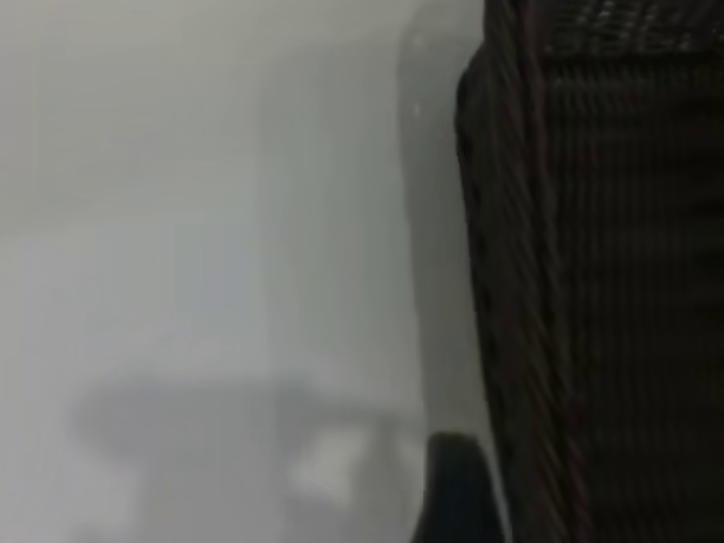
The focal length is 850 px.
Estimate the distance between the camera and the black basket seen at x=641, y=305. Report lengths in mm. 368 millimetres
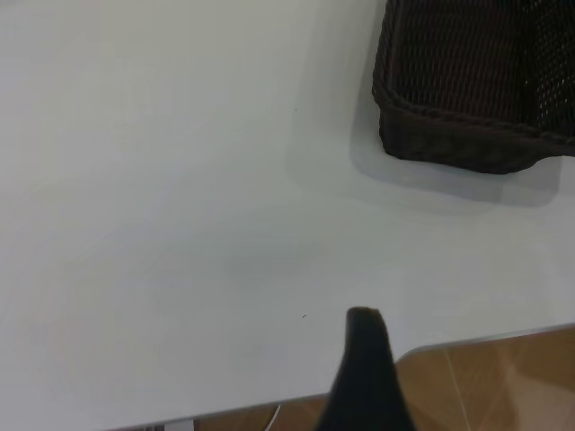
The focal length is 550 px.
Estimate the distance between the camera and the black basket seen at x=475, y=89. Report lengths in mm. 555 millimetres
